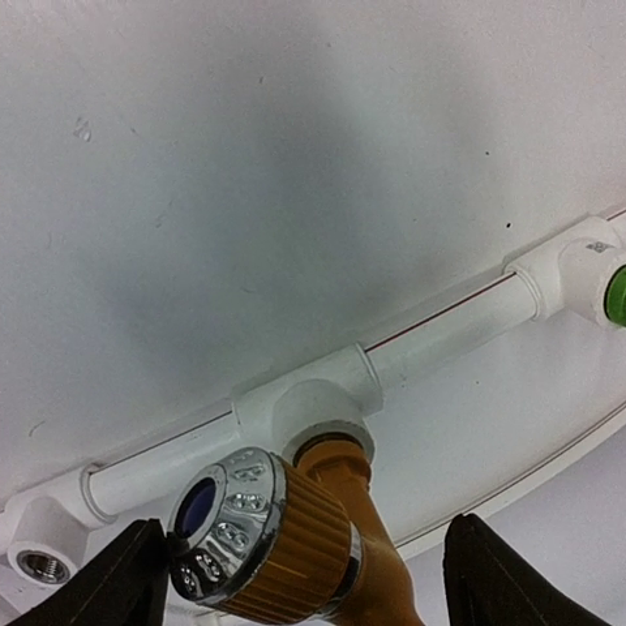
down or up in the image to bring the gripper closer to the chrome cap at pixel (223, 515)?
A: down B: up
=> B
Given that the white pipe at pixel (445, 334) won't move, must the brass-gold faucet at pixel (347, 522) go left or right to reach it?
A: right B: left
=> A
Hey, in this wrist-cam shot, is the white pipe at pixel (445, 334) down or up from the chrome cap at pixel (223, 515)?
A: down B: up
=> B
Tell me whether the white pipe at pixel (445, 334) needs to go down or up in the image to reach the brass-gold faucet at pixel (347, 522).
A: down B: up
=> A
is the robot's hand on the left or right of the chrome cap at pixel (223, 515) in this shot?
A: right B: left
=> A
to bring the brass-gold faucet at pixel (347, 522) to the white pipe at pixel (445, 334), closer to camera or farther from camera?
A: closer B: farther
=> B
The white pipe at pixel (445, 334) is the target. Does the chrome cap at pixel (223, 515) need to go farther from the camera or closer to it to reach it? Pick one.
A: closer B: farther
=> B
